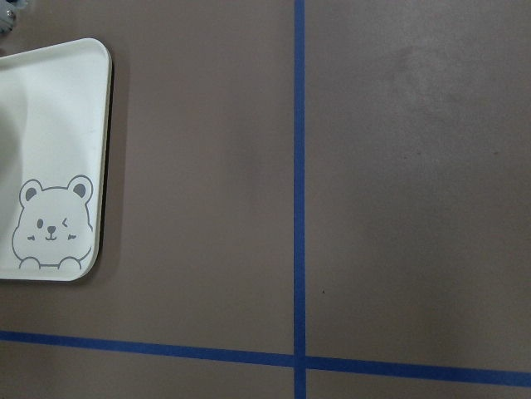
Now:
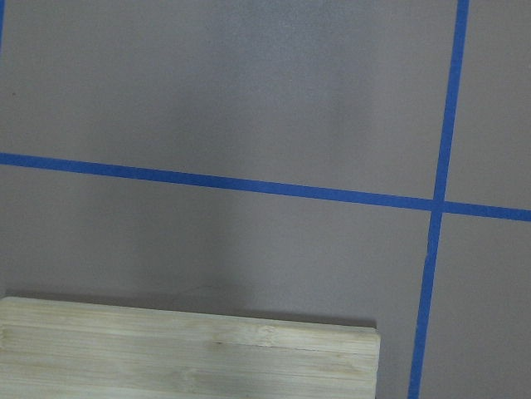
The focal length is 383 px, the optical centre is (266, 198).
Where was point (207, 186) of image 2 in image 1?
out of view
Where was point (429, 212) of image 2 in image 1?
out of view
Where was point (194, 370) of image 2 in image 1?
out of view
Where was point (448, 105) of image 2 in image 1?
out of view
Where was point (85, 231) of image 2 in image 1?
out of view
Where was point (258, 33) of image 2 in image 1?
out of view
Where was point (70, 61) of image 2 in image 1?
[376, 251]
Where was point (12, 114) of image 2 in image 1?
[321, 313]
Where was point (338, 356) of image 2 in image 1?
out of view
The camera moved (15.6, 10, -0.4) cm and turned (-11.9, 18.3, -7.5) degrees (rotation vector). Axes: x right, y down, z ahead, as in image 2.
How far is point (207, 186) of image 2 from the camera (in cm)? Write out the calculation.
In image 1: out of view, so can't triangulate
Estimated depth ≈ 34.0 cm
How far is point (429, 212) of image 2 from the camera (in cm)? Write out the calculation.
In image 1: out of view, so can't triangulate
Estimated depth ≈ 34.2 cm
